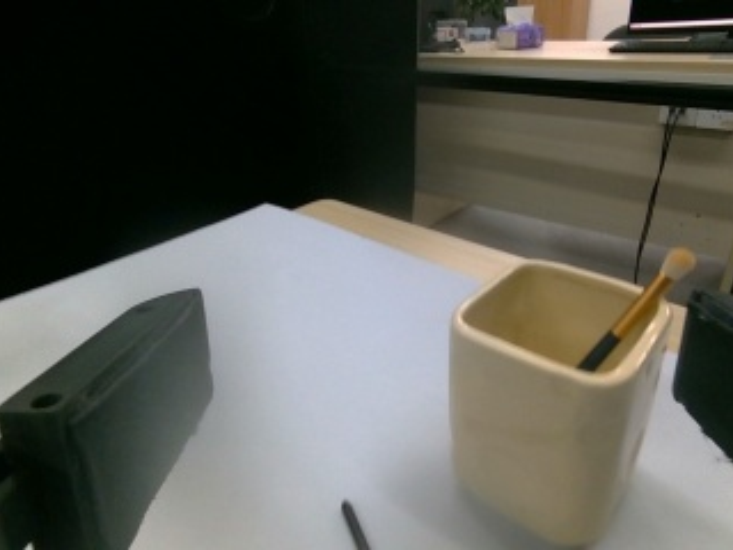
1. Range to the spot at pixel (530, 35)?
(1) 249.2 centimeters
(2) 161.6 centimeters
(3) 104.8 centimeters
2
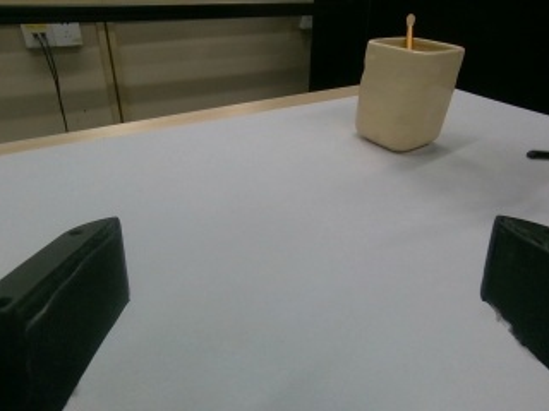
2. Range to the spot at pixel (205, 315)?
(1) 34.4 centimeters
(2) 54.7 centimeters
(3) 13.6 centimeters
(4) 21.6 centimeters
4
